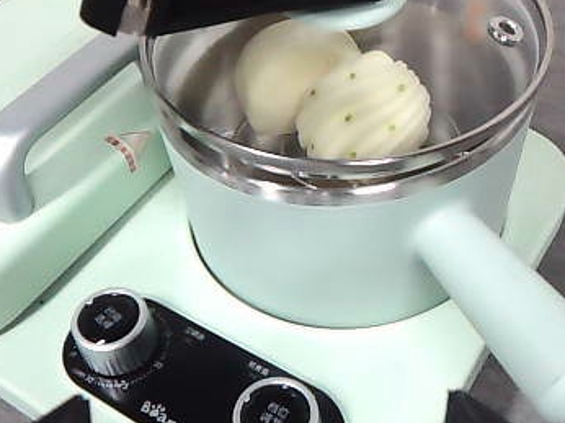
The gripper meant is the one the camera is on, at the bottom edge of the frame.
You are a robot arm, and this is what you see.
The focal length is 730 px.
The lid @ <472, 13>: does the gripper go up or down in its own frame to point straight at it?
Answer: up
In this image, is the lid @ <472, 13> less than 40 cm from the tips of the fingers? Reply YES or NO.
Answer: YES
